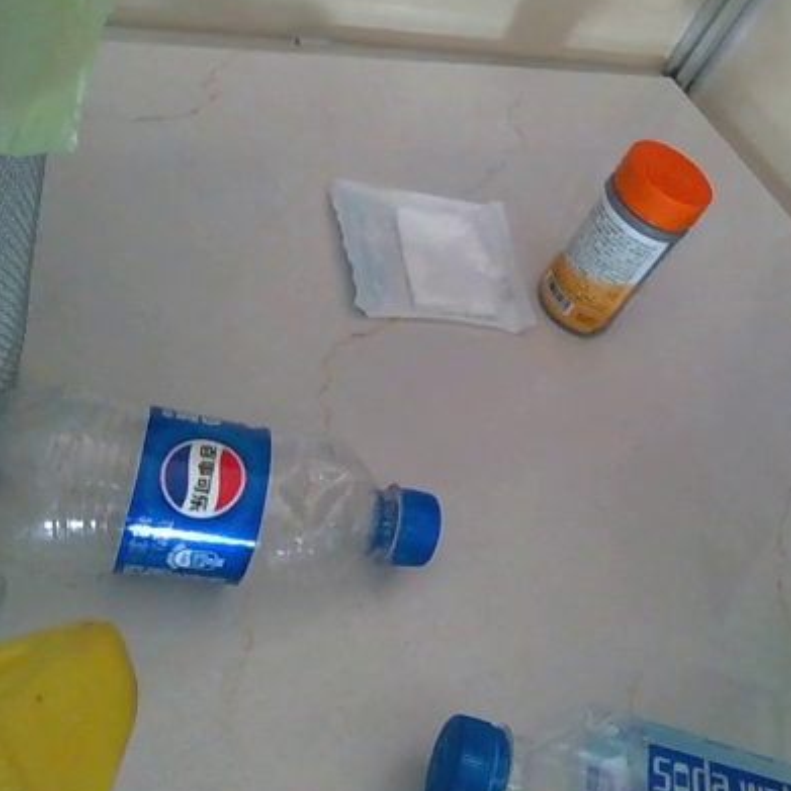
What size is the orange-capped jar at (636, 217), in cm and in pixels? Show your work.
Actual size ≈ 11.6 cm
Edge pixels: (554, 320), (684, 158)
Size in the image = √((684 − 554)² + (320 − 158)²) = 208 px
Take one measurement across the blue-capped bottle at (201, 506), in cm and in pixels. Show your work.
Actual size ≈ 5.3 cm
Edge pixels: (190, 576), (216, 420)
Size in the image = √((216 − 190)² + (576 − 420)²) = 158 px
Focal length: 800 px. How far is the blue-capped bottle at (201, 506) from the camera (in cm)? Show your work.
Depth = focal length × actual size ÷ size in the image = 800 × 5.3 ÷ 158 = 26.8 cm
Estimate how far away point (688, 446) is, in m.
0.46
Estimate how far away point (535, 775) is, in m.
0.27
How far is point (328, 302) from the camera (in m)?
0.40
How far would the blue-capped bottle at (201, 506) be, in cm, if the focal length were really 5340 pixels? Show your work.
Depth = focal length × actual size ÷ size in the image = 5340 × 5.3 ÷ 158 = 179.1 cm
